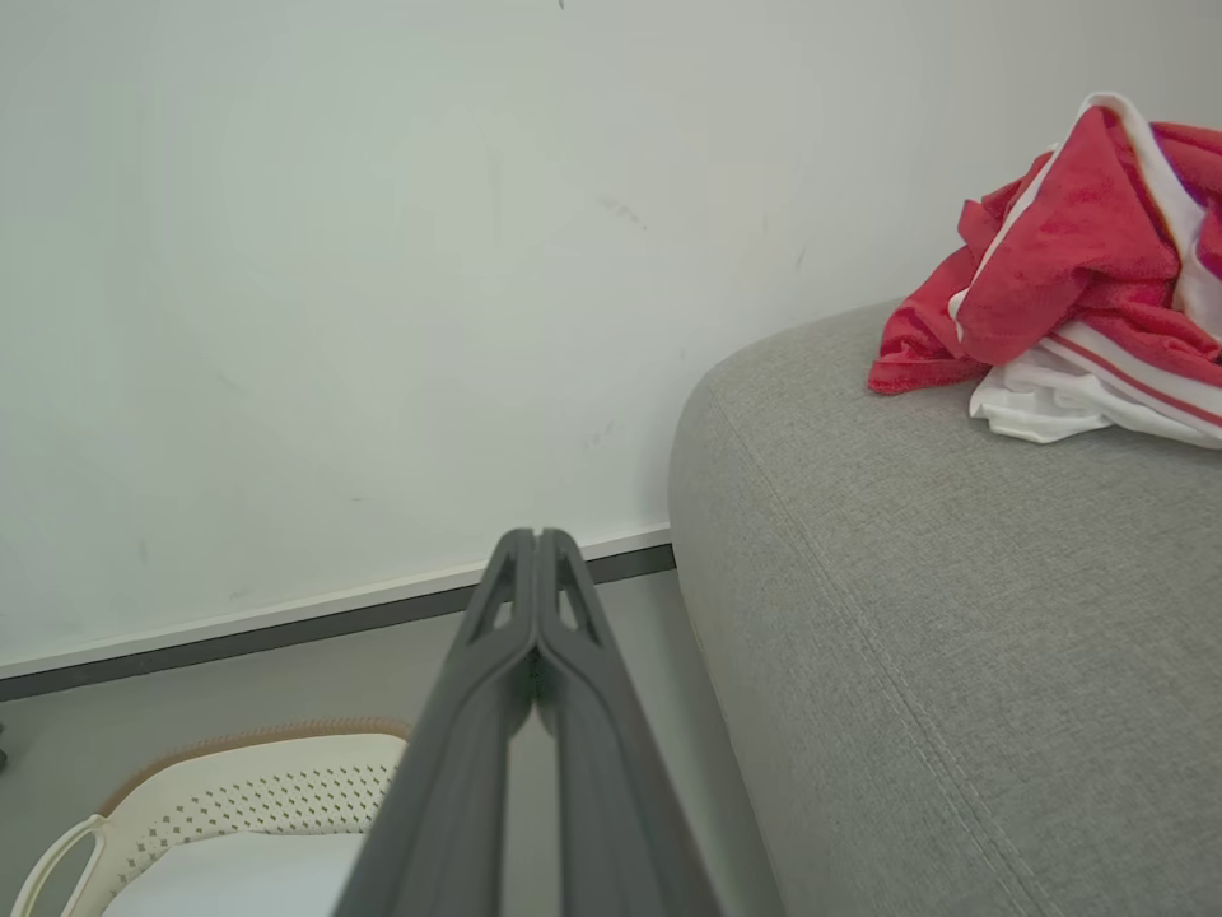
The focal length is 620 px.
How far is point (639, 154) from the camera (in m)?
0.534
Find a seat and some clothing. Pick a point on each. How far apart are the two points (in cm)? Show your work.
Seat: pixel (1002, 613), depth: about 23.2 cm
Clothing: pixel (1105, 266), depth: about 25.0 cm
Difference in the image plane: about 15.3 cm
Depth difference = 25.0 - 23.2 = 1.8 cm
Total distance = sqrt(difference in the image plane^2 + depth difference^2) = sqrt(15.3^2 + 1.8^2) = 15.4 cm
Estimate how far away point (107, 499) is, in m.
0.709
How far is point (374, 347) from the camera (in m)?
0.621
